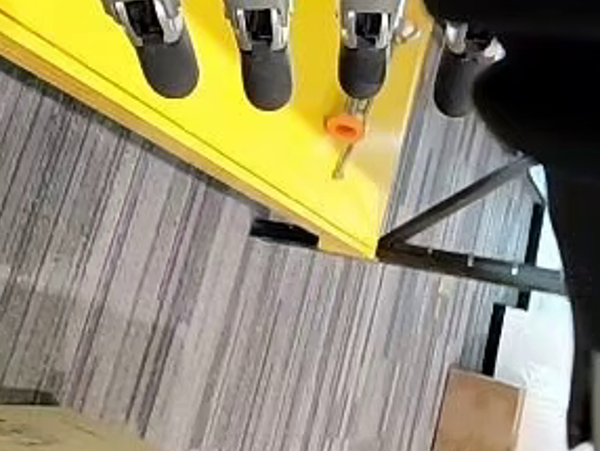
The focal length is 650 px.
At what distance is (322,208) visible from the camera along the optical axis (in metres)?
0.717

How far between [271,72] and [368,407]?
3.830ft

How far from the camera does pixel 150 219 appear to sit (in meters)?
0.776

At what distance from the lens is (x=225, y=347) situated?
2.977ft

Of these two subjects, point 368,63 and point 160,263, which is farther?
point 160,263

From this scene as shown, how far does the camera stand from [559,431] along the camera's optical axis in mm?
1634

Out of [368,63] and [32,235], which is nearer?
[368,63]

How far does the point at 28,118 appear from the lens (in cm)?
63.6

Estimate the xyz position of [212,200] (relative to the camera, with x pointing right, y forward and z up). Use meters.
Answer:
(-0.116, 0.865, 0.033)

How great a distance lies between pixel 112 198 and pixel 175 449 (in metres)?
0.343

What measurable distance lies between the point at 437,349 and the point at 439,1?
5.114 ft

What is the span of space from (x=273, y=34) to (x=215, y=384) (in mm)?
778

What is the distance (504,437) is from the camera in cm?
156.5

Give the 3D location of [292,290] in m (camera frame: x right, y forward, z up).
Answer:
(-0.013, 1.035, -0.104)

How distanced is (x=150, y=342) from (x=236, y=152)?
31.7 centimetres

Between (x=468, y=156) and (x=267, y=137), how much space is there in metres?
1.063

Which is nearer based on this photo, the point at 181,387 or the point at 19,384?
the point at 19,384

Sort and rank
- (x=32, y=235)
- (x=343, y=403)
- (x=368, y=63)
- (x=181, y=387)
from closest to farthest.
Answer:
(x=368, y=63) → (x=32, y=235) → (x=181, y=387) → (x=343, y=403)

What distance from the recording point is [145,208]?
77.1 cm

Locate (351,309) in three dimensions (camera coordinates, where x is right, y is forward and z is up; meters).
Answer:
(0.093, 1.197, -0.155)

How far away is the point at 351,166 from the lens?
76.3 cm

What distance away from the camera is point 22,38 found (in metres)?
0.423

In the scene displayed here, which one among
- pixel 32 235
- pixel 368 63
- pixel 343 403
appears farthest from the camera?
pixel 343 403
